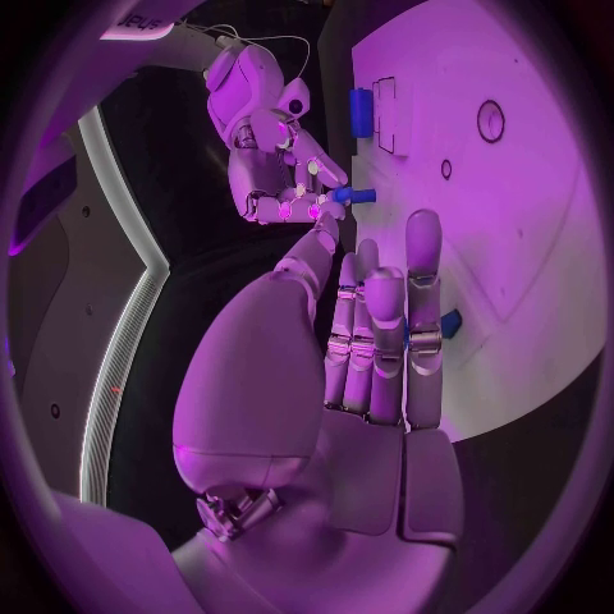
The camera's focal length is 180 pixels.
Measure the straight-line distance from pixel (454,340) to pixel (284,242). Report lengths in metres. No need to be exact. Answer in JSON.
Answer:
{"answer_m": 1.24}
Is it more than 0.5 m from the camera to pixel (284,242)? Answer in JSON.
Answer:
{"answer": true}
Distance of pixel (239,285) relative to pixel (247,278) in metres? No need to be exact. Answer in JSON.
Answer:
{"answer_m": 0.07}
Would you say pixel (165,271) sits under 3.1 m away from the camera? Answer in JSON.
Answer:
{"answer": true}
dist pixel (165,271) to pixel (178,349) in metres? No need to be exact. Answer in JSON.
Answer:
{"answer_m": 1.06}
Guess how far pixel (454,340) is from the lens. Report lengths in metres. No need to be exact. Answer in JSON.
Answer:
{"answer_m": 0.12}
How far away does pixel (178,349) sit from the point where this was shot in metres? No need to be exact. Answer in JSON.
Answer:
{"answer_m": 0.97}
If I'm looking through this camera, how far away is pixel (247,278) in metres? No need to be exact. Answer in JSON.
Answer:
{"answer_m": 1.13}
